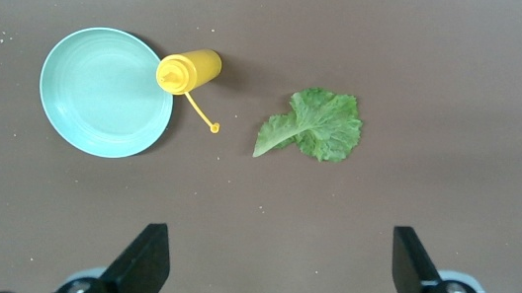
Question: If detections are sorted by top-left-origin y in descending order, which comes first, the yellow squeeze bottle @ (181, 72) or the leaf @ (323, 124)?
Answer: the leaf

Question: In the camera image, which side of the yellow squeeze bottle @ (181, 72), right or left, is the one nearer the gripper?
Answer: right

